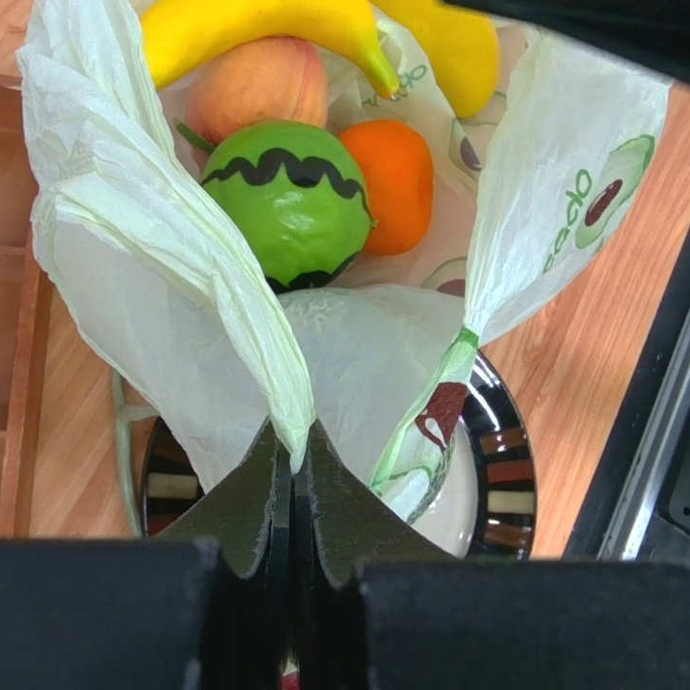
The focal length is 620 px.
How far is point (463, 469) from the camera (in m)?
0.367
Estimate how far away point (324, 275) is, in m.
0.283
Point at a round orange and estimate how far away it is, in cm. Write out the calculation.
Position in the image: (388, 149)
Edge pixels: (379, 120), (407, 250)
Size in the image = √((407 - 379)² + (250 - 120)²) = 133 px
True size ≈ 7.1 cm
Distance from the camera = focal length · true size / size in the image = 620 · 7.1 / 133 = 33.1 cm
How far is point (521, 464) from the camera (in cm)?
36.2
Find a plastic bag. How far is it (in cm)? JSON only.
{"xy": [179, 332], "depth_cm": 15.3}
